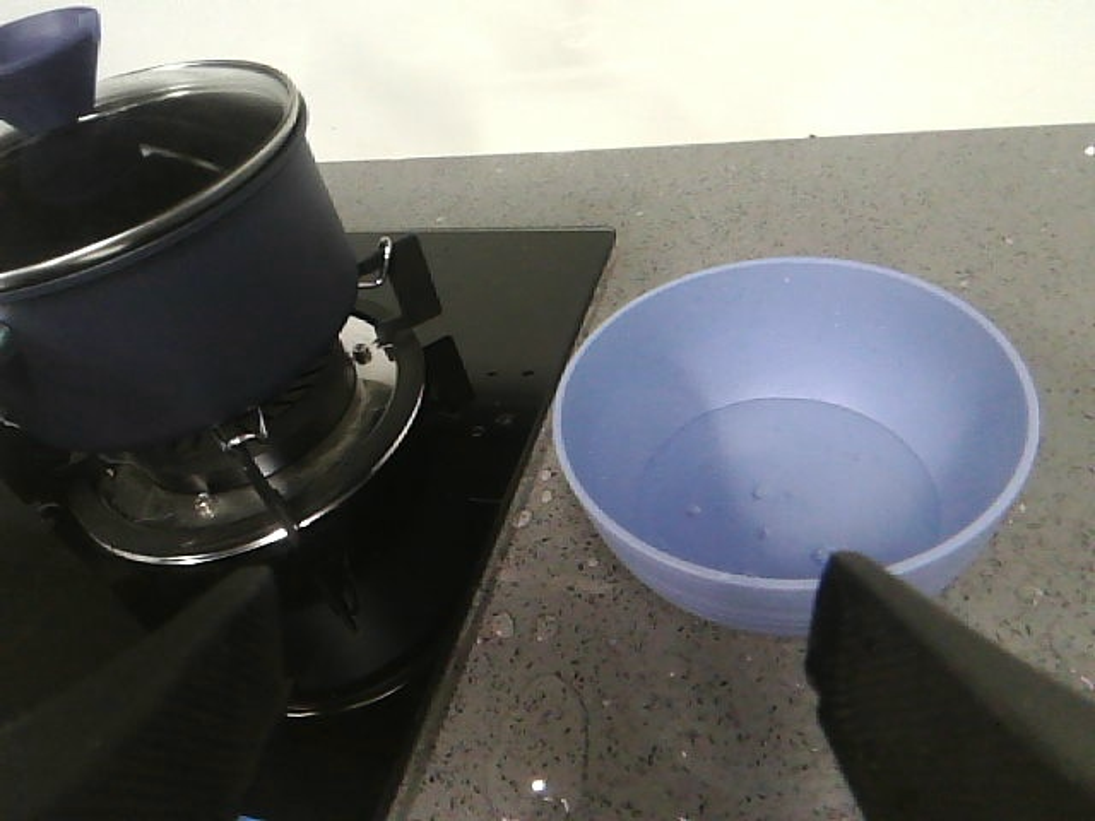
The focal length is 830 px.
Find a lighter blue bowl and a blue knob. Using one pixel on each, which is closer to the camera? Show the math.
Lighter blue bowl: pixel (796, 438), depth ≈ 33.2 cm
Blue knob: pixel (47, 53), depth ≈ 28.6 cm
Comparison: 28.6 < 33.2
Answer: blue knob
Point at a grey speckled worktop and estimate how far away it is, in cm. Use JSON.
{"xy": [820, 190], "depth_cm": 48.5}
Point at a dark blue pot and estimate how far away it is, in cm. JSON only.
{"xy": [163, 325], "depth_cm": 29.4}
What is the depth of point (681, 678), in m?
0.286
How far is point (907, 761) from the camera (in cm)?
9.2
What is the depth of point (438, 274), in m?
0.493
